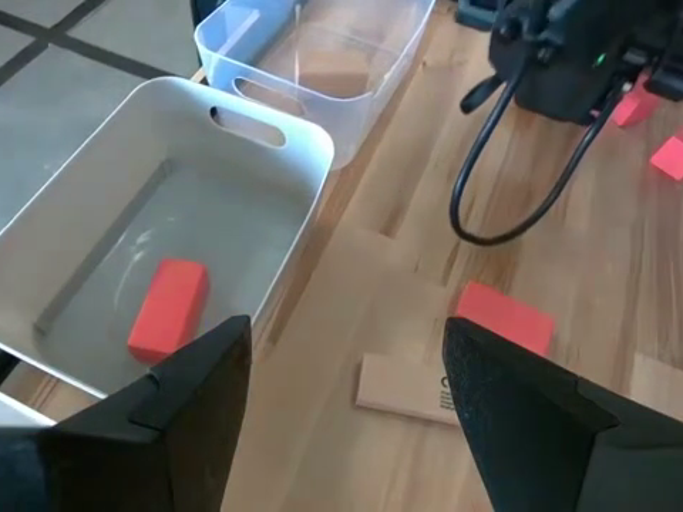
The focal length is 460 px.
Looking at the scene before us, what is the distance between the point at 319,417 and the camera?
27.2cm

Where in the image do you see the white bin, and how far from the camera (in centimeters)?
(69, 233), 27.5 centimeters

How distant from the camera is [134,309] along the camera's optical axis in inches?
11.46

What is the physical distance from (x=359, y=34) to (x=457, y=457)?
38.3 cm

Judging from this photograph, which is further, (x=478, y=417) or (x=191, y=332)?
(x=191, y=332)

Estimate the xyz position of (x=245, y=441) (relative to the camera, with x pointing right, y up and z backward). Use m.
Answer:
(-0.056, -0.107, -0.261)

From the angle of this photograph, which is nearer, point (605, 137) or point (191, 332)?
point (191, 332)

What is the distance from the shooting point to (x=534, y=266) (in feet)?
1.130

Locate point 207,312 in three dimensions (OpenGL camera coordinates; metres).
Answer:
(-0.087, -0.036, -0.293)

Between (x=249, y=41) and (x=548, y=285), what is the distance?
1.019 ft

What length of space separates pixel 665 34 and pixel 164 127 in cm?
30.4

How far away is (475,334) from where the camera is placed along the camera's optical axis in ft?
0.311

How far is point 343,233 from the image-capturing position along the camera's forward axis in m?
0.342

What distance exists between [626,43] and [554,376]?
0.843 ft

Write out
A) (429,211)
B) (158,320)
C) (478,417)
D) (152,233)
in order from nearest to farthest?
(478,417) < (158,320) < (152,233) < (429,211)

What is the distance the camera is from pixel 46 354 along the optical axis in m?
0.265

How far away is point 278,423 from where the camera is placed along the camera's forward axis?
26.8 cm

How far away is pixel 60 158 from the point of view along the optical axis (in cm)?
136.2
